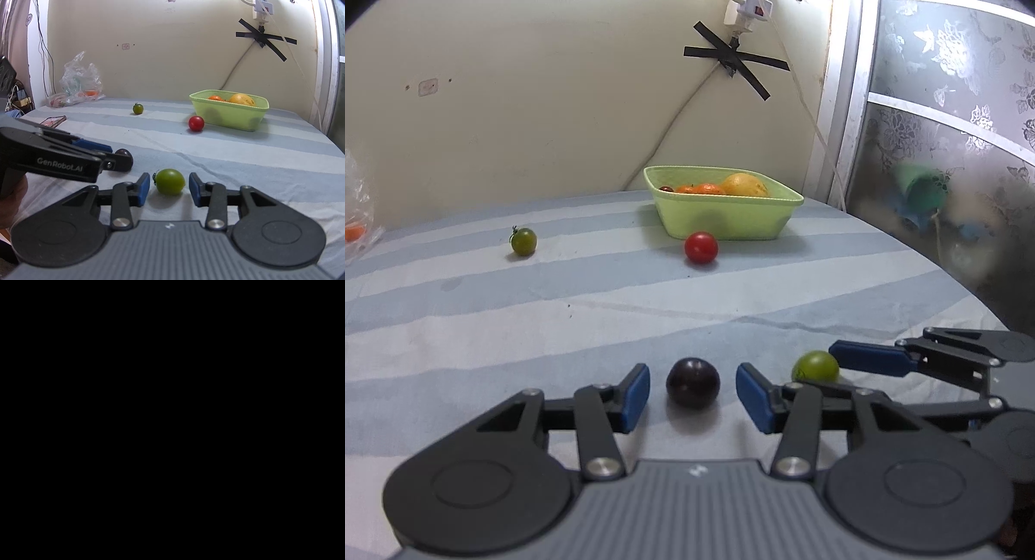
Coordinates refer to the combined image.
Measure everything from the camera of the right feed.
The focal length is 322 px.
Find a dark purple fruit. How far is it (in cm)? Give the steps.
Pixel: (692, 383)
Endpoints: (667, 375), (718, 392)
Apparent span = √((718 − 667)² + (392 − 375)²) = 54 px
Actual span ≈ 2.7 cm
Depth = focal length × actual span / apparent span = 322 × 2.7 / 54 = 16.1 cm
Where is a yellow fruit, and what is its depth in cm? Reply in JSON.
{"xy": [743, 184], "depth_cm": 34.6}
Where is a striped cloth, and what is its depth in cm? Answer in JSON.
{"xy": [646, 311], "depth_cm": 22.9}
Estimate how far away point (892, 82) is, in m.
0.452
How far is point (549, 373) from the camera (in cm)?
16.9
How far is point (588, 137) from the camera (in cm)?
44.1
